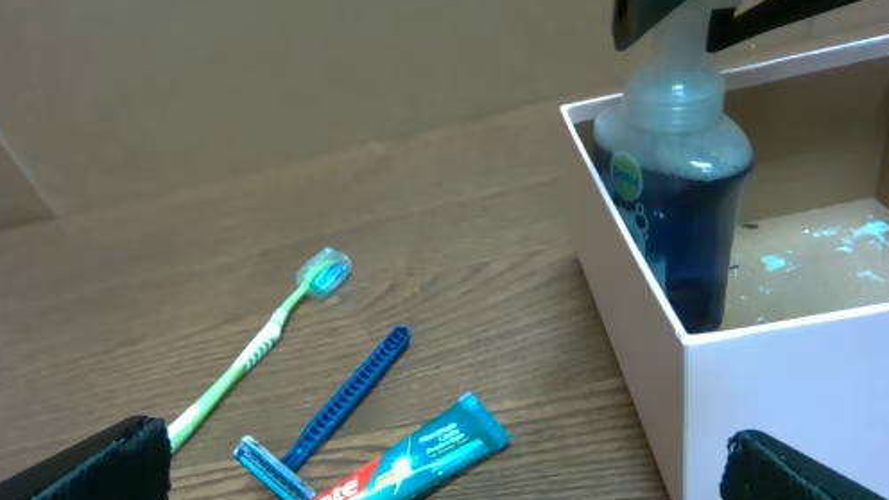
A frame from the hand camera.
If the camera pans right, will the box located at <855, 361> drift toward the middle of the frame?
yes
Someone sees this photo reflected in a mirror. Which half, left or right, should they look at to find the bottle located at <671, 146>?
left
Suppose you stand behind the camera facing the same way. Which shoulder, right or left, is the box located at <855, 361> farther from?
left
